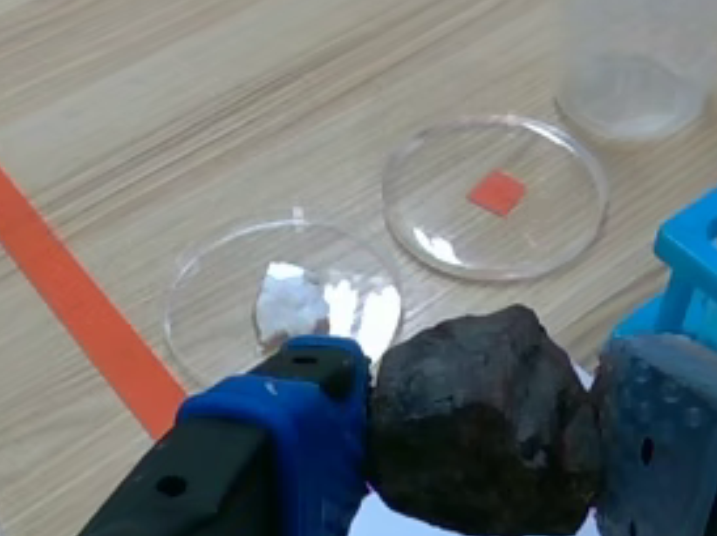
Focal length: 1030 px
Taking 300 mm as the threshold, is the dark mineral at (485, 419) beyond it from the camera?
nope
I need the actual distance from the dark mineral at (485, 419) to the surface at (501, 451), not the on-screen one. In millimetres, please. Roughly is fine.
5 mm
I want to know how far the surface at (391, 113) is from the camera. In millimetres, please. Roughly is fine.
473 mm
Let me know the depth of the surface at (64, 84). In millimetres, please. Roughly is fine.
498 mm
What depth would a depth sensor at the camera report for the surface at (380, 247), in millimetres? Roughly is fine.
420 mm
